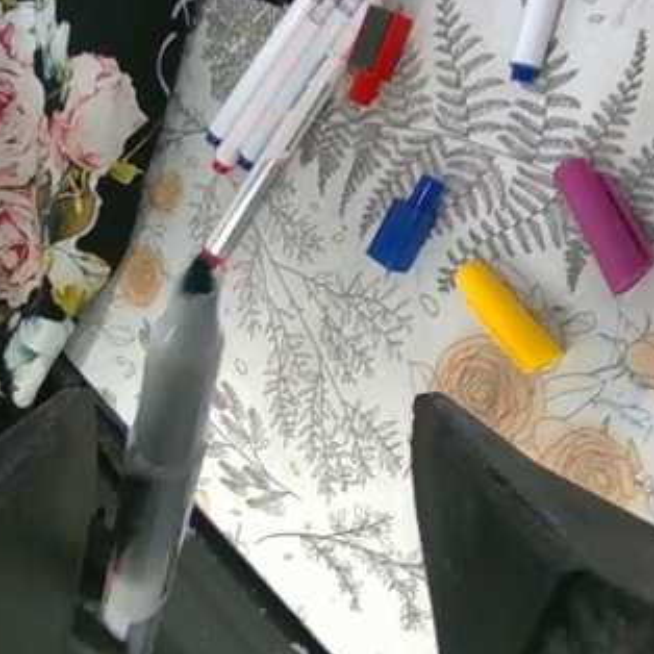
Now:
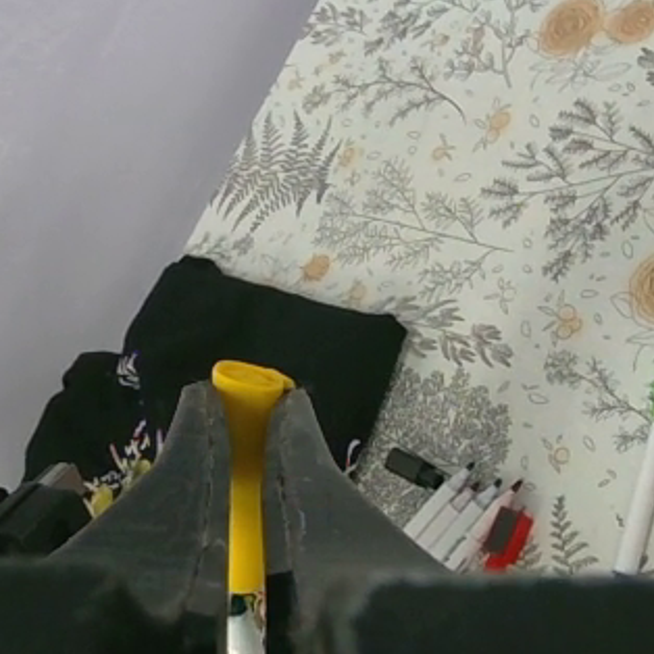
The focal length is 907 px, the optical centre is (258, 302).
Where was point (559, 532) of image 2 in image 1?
[445, 29]
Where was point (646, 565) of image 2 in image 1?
[555, 51]
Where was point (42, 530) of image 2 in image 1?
moved
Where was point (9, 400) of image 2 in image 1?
out of view
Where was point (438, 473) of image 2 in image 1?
out of view
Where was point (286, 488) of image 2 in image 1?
on the gripper
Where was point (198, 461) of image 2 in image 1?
on the gripper
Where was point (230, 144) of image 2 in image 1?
out of view
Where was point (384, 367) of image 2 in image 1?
out of view
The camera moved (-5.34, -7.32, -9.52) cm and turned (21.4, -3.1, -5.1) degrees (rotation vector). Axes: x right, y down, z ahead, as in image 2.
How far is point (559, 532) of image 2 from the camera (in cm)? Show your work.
Match in image 1: (445, 29)
Lens distortion: small
Corrected for the turn = (445, 29) rotated by (-21.4, 3.1, 5.1) degrees = (498, 394)
Disparity in y = 394 - 532 = -138 px
Pixels from centre = 394 - 302 = 92 px
Depth = (focal length · move down - pixels from centre · move ahead) / disparity = (907 · (-7.32) - 92 · (-9.52)) / (-138) = (-6639.24 - (-875.84)) / (-138) = -5763.4 / (-138) = 41.8 cm
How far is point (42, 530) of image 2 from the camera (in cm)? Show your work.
Match in image 1: it moved, so can't triangulate
Depth ≈ 21.7 cm
